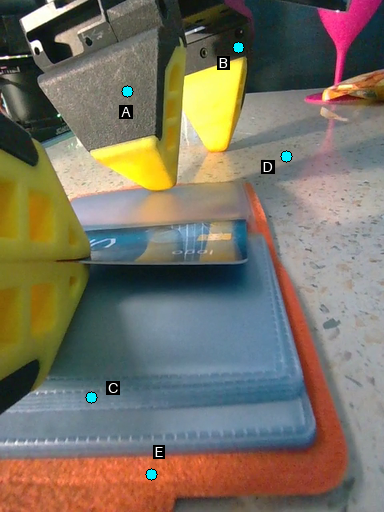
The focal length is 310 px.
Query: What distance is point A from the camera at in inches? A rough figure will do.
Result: 5 inches or so.
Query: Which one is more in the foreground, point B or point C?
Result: Point C is closer.
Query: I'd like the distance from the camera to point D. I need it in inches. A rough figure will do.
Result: Looks like 8 inches.
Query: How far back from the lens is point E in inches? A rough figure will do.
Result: Point E sits about 2 inches away.
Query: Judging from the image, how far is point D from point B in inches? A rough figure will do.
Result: Around 3 inches.
